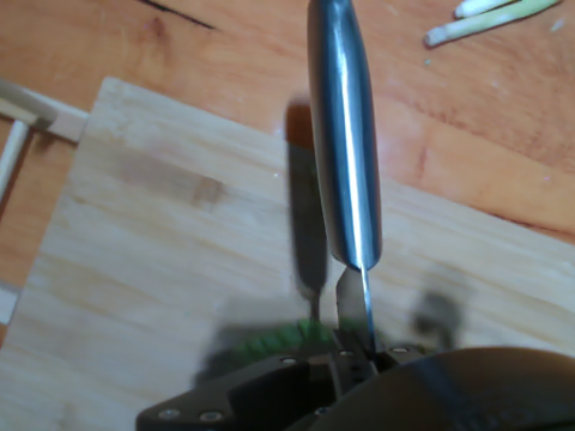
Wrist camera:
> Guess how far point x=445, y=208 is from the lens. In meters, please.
Close to 0.320 m.
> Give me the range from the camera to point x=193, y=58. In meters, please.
0.339 m.
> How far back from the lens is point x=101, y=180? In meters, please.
It's 0.317 m away.
